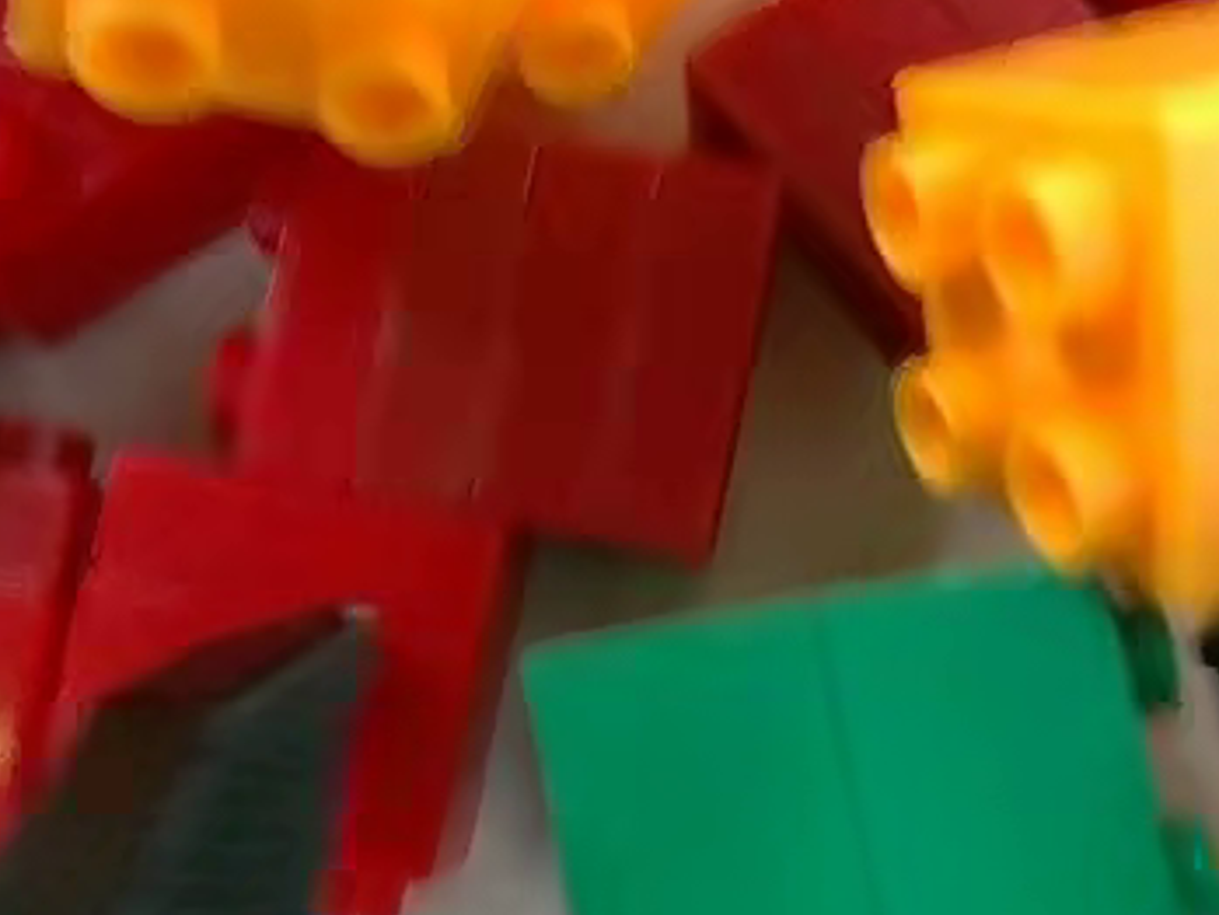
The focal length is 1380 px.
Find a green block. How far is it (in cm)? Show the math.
Location: (860, 829)
Edge pixels: (571, 897), (1155, 789)
Apparent size = √((1155 - 571)² + (897 - 789)²) = 594 px
Actual size ≈ 4.0 cm
Distance from the camera = focal length × actual size / apparent size = 1380 × 4.0 / 594 = 9.3 cm
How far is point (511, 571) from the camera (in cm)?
10.6
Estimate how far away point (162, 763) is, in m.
0.070
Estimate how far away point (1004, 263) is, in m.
0.082
